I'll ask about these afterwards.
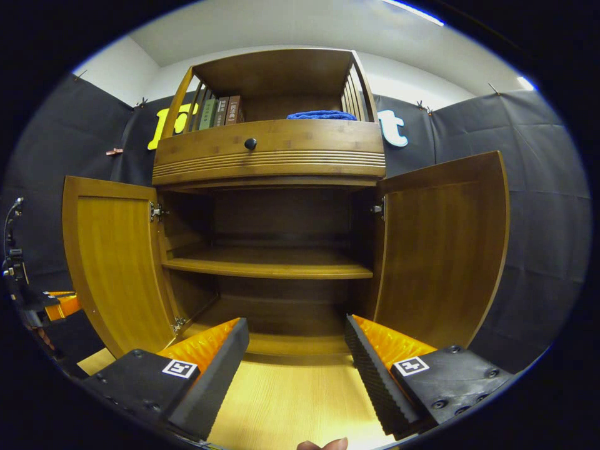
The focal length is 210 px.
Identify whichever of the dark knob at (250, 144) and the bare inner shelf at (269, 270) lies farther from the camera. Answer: The bare inner shelf.
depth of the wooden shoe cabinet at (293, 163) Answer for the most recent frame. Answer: 15.1 inches.
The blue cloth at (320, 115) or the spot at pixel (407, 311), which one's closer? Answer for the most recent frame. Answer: The spot at pixel (407, 311).
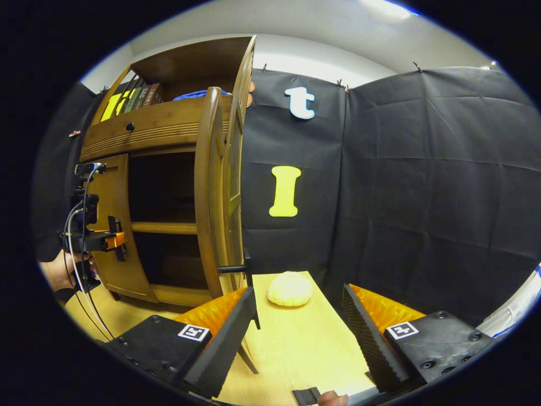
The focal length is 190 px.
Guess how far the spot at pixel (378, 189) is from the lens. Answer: 31.1 inches.
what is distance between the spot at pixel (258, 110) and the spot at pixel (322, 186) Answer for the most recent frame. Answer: 25.8 inches.
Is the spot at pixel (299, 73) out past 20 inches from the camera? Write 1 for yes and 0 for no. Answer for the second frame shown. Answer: 1
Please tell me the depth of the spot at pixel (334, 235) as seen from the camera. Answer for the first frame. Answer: 30.4 inches.
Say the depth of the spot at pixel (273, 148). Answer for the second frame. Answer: 38.4 inches.
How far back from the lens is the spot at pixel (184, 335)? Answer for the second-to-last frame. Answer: 17.7 inches.
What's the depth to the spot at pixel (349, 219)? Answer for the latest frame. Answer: 38.9 inches.
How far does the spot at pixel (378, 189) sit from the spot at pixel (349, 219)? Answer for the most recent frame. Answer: 11.3 inches.
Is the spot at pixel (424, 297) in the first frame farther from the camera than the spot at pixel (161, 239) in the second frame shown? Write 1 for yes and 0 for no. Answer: 0
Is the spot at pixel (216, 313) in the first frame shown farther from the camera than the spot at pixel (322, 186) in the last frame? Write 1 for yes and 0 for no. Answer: 0
